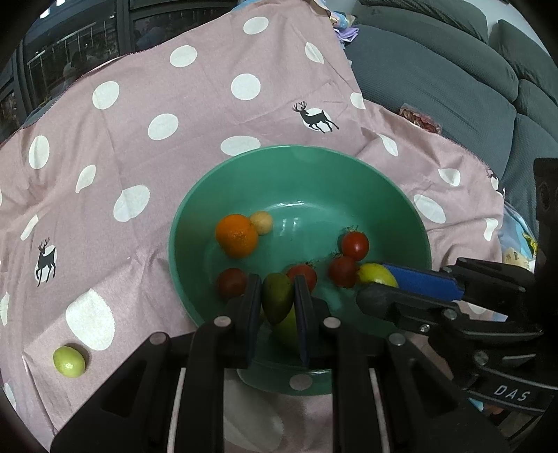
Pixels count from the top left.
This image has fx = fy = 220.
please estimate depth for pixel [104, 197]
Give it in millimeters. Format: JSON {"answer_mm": 262}
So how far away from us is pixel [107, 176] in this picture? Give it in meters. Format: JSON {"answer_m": 0.288}
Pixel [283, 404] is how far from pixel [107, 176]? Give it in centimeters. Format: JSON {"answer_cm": 42.5}
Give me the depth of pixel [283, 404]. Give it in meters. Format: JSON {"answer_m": 0.120}
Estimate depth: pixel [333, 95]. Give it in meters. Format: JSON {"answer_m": 0.428}
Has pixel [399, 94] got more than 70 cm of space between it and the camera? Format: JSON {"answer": false}
